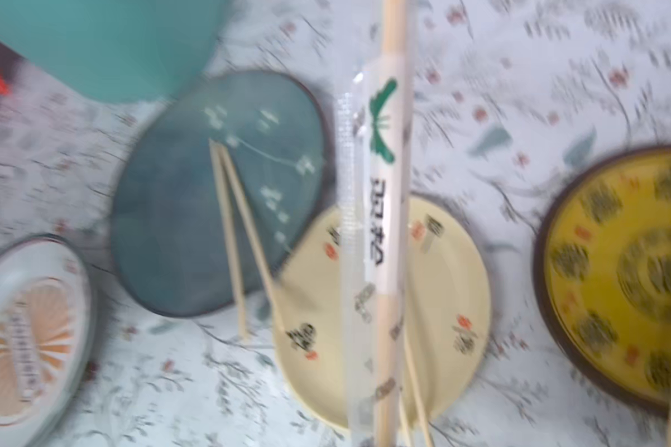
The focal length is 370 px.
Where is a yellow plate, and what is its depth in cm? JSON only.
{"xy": [613, 240], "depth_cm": 23.1}
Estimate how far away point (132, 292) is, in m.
0.30
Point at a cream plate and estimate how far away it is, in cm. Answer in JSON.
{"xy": [14, 340], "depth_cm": 35.1}
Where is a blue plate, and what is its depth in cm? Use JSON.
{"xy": [252, 110], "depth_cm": 34.3}
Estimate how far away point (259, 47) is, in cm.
38.8
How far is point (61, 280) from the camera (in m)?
0.35
